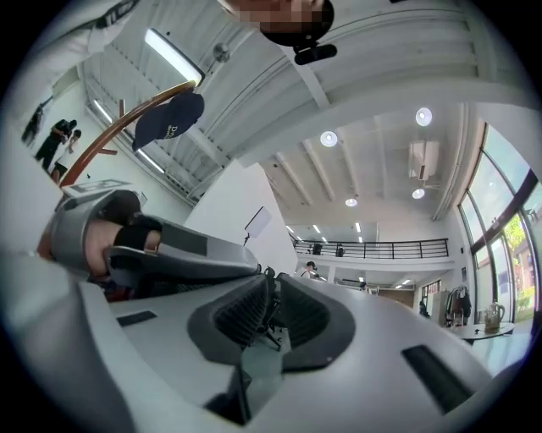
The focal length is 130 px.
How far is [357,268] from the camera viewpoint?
447.9 cm

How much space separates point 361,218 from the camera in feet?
18.29

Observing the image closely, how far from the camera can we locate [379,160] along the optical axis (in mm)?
3843

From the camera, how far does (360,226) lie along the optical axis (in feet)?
18.94

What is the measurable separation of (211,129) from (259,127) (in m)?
0.92

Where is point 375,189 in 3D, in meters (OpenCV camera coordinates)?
(4.847, -1.082, 4.996)

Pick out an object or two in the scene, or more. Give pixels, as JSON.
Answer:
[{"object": "coat rack", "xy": [110, 127]}, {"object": "cap", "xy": [169, 119]}]

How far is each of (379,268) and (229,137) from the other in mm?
6297

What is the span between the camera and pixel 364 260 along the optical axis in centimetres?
438.5

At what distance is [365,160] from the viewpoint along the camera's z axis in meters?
4.17

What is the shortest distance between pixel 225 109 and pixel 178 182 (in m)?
3.30

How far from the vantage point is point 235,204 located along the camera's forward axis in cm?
200.7

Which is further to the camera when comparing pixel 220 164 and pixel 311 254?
pixel 311 254

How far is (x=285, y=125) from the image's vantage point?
130.6 cm

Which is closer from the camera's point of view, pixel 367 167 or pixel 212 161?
pixel 212 161

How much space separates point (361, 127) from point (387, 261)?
4.99 meters

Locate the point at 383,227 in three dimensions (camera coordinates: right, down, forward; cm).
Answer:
(504.5, 68.5, 472.3)

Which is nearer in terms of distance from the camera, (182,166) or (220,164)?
(220,164)
